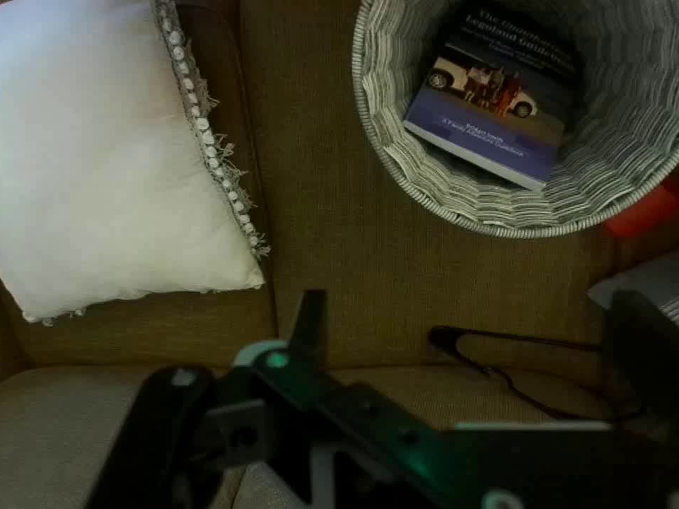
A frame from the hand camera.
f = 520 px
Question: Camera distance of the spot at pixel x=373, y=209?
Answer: 30.1 inches

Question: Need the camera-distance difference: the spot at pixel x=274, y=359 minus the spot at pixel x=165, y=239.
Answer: -24.1 inches

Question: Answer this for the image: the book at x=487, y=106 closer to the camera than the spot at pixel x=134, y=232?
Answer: yes

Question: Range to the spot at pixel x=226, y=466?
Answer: 4.6 inches

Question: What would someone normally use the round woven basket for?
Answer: It is normally used for storing or carrying things.

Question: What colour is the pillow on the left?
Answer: White or cream

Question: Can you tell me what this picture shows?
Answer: A brown couch seen from above, with a fringed pillow, a striped basket holding a Legoland guidebook, and a pair of dark-framed glasses, with part of a dark gripper in the foreground.

